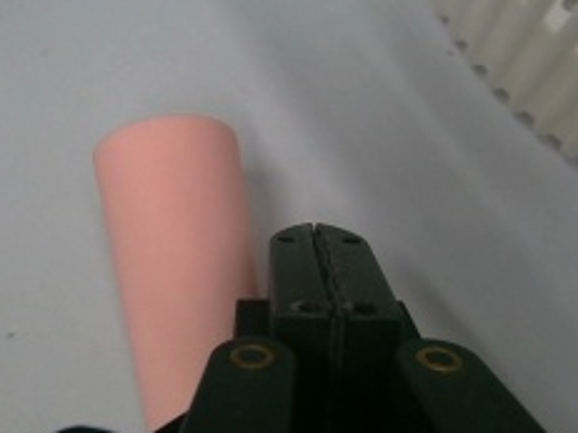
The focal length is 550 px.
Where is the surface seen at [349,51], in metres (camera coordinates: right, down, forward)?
(0.015, -0.042, 0.139)

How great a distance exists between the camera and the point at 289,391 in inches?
2.37

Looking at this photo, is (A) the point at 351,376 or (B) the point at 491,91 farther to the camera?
(B) the point at 491,91

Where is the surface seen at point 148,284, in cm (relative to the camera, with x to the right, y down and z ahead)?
(-2.3, 1.1, 8.9)

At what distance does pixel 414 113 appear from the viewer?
0.439ft

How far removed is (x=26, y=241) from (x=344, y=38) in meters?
0.093

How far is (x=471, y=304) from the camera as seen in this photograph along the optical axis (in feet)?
0.398

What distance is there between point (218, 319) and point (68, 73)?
0.089 meters

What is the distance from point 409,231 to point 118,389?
0.074m

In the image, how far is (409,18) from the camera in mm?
141

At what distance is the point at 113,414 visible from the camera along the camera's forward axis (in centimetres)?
11.6

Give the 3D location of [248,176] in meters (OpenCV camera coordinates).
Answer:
(-0.010, -0.010, 0.130)

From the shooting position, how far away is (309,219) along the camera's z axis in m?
0.127

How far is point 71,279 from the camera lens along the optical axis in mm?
125

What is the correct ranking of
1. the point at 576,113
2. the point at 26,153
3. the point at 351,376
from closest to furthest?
the point at 351,376, the point at 576,113, the point at 26,153

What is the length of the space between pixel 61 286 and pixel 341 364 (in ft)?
0.264

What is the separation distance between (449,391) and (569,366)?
0.070 meters

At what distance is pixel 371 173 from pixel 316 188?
0.013m

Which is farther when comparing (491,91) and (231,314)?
(491,91)

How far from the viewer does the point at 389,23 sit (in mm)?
141

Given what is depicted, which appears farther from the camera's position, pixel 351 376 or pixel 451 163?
pixel 451 163

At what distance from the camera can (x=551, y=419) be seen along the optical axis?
0.115m

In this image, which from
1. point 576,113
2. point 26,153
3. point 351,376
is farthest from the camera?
point 26,153
